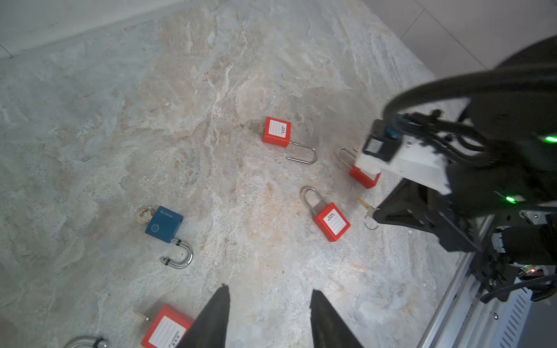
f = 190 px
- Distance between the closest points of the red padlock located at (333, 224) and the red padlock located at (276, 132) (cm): 5
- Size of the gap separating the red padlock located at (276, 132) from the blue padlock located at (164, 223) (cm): 17
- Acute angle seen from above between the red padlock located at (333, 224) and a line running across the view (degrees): 48
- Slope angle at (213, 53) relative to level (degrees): 0
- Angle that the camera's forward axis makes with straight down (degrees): 26
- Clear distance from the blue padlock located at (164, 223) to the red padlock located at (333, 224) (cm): 18
